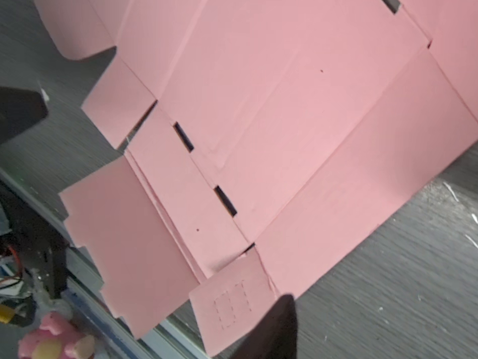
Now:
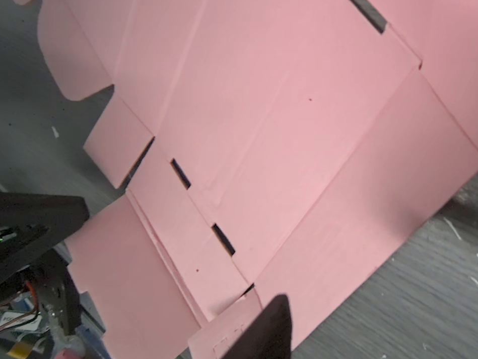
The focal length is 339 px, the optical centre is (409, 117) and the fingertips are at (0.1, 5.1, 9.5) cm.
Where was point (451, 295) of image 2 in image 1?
[446, 250]
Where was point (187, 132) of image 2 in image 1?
[192, 97]
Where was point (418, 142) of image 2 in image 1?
[424, 113]
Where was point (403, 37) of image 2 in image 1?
[414, 17]
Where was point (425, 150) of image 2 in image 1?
[430, 120]
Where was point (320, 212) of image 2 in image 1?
[328, 175]
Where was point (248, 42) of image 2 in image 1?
[264, 13]
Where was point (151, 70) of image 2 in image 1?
[157, 35]
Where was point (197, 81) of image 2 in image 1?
[209, 48]
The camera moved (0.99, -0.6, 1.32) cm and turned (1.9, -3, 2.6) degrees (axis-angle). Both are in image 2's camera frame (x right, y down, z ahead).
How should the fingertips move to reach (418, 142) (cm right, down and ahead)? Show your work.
Match in image 1: (424, 113)
Lens distortion: small
Without the rotation = (424, 113) rotated by (-1.9, 3, -2.6) degrees = (442, 123)
Disparity in x = 442 − 418 = 24 px
Pixels from centre = 442 − 409 = 33 px
Depth = (focal length × move right − pixels from centre × move ahead) / disparity = (339 × 0.99 − 33 × 1.32) / 24 = (335.61 − 43.56) / 24 = 292.05 / 24 = 12.2 cm
Right of the camera = (x − centre x) × depth / focal length = (418 − 409) × 12.2 / 339 = 0.3 cm
Down from the camera = (y − centre y) × depth / focal length = (142 − 117) × 12.2 / 339 = 0.9 cm
From the fingertips = (right, down, depth) − fingertips = (0.3, 0.9, 12.2) − (0.1, 5.1, 9.5) = (0.2, -4.2, 2.7) cm
Would closing now pinch that exact spot? no
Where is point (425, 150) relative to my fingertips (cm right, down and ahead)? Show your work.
Match in image 1: (430, 120)
Lens distortion: small
Without the rotation = (430, 120) rotated by (-1.9, 3, -2.6) degrees = (448, 130)
Disparity in x = 448 − 425 = 23 px
Pixels from centre = 448 − 409 = 39 px
Depth = (focal length × move right − pixels from centre × move ahead) / disparity = (339 × 0.99 − 39 × 1.32) / 23 = (335.61 − 51.48) / 23 = 284.13 / 23 = 12.4 cm
Right of the camera = (x − centre x) × depth / focal length = (425 − 409) × 12.4 / 339 = 0.6 cm
Down from the camera = (y − centre y) × depth / focal length = (150 − 117) × 12.4 / 339 = 1.2 cm
From the fingertips = (right, down, depth) − fingertips = (0.6, 1.2, 12.4) − (0.1, 5.1, 9.5) = (0.5, -3.9, 2.9) cm
Would closing now pinch that exact spot? no
